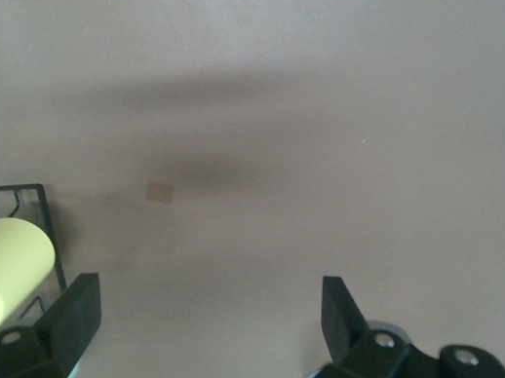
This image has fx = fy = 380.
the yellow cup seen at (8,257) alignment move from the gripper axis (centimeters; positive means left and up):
17, -4
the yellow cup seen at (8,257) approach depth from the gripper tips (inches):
5
